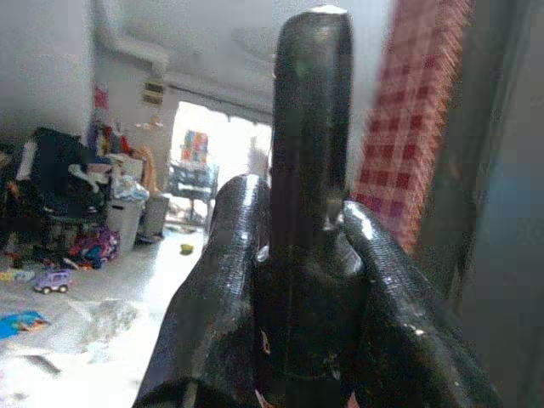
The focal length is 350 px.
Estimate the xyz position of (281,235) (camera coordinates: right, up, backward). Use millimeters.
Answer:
(1, -6, -61)

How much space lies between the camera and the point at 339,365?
6.4 cm

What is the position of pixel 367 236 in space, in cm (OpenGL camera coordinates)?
(1.9, -0.7, -7.1)

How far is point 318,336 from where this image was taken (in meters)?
0.061

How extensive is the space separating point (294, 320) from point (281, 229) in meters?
0.016

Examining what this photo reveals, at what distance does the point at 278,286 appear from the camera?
62 mm

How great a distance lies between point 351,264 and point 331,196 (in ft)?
0.044

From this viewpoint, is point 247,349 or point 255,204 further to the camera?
point 255,204

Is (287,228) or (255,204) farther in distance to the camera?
(255,204)

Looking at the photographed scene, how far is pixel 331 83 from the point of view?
0.059 m

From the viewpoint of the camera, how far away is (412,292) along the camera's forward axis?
57mm

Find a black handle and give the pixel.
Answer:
(309, 127)

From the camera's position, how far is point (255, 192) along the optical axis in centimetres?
8.6

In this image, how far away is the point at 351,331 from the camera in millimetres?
62

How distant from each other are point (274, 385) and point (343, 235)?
3.2cm

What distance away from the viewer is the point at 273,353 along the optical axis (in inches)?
2.57
